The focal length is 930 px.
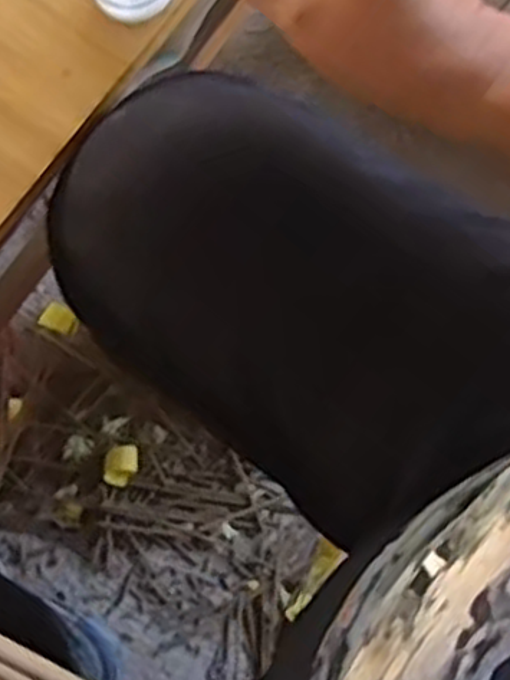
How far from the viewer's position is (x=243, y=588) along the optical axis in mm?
793

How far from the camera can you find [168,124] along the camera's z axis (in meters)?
0.378

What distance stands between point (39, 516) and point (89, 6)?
0.506m

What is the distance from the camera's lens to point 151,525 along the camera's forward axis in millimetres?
795

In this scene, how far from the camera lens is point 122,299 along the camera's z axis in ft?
1.276

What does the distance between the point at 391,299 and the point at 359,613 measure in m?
0.124

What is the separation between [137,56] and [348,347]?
0.513 ft

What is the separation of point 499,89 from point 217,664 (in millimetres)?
600

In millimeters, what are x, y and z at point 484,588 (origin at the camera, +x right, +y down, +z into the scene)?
(59, 64, 251)

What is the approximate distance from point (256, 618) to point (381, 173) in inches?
19.52

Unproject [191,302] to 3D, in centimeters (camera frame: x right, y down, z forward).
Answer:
(-2.6, -1.6, 38.6)

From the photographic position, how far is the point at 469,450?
398 mm

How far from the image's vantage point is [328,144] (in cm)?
39.6

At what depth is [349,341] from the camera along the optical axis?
15.55 inches

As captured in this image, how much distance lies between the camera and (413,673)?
25.0 centimetres

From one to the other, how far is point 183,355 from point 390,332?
8.8 cm

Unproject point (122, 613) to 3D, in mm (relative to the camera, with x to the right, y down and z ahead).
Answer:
(-110, 223, 795)

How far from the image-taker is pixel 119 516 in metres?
0.792
